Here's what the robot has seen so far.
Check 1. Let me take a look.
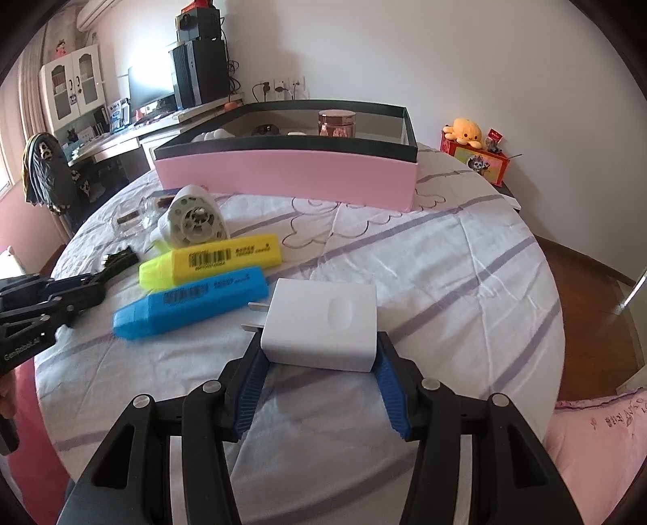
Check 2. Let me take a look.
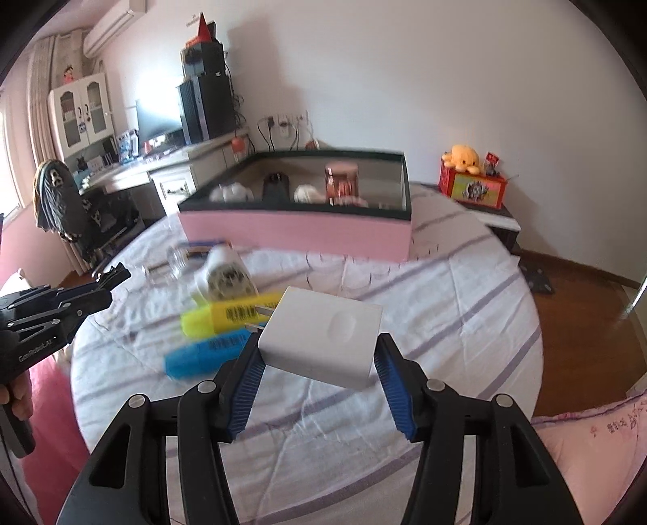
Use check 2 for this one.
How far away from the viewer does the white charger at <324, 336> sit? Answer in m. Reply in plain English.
The camera sees the white charger at <324, 336> at a depth of 0.104 metres.
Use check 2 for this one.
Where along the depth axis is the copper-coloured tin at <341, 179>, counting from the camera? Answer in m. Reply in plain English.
The range from the camera to the copper-coloured tin at <341, 179> is 0.307 metres.
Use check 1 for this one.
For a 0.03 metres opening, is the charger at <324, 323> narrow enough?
no
